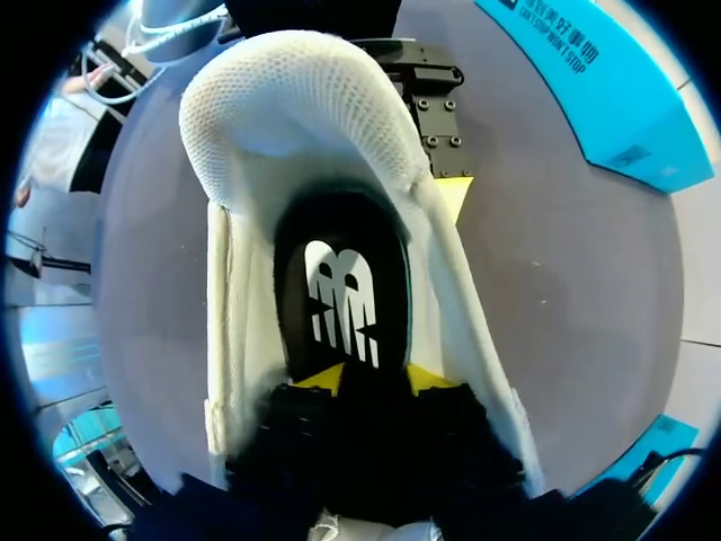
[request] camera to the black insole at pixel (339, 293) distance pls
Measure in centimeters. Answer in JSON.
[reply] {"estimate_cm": 10.0}
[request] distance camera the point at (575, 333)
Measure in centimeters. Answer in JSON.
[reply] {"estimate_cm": 13.3}
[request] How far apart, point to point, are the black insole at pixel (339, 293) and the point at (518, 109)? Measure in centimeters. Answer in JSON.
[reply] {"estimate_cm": 21.2}
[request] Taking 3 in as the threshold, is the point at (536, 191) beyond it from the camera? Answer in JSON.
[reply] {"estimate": true}
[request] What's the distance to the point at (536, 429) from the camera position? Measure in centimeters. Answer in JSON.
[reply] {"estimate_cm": 13.1}
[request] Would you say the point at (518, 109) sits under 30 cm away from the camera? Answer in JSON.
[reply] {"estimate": true}
